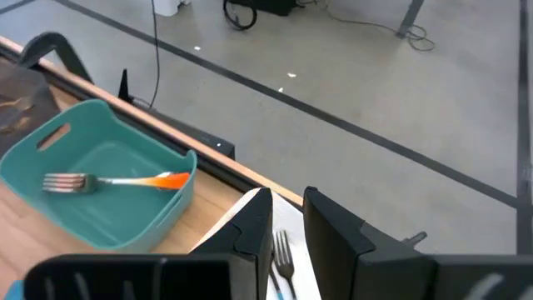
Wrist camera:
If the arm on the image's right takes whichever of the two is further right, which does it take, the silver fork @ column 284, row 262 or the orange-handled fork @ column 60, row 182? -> the silver fork
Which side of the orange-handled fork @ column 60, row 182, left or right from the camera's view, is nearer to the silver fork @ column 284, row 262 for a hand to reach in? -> right
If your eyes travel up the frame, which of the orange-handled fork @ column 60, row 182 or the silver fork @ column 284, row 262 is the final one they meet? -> the orange-handled fork
